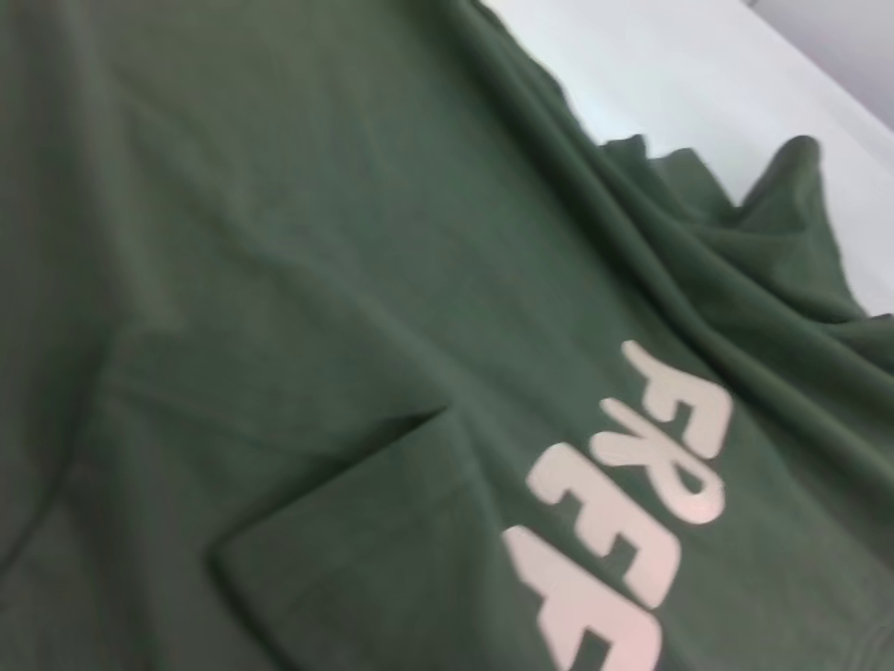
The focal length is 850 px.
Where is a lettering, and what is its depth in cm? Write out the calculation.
Position in the image: (629, 519)
Opposite edges: (543, 454), (671, 582)
Size in the image = sqrt((671 - 543)**2 + (582 - 454)**2) = 181 px
True size ~ 5.3 cm
Depth = focal length * true size / size in the image = 850 * 5.3 / 181 = 24.9 cm
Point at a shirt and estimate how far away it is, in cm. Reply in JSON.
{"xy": [281, 280], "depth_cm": 26.1}
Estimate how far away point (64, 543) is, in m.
0.181
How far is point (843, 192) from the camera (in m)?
0.539
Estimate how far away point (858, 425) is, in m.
0.350
